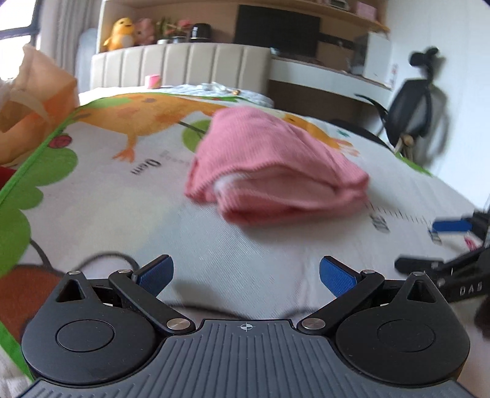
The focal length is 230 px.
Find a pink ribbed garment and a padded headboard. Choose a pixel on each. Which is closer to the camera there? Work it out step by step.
Pink ribbed garment: at (264, 170), depth: about 21.3 cm
Padded headboard: at (233, 65), depth: about 129.3 cm
Compare the depths: 21.3 < 129.3
Closer: pink ribbed garment
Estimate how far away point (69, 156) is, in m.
0.233
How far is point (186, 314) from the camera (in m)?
0.132
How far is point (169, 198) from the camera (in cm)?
23.1
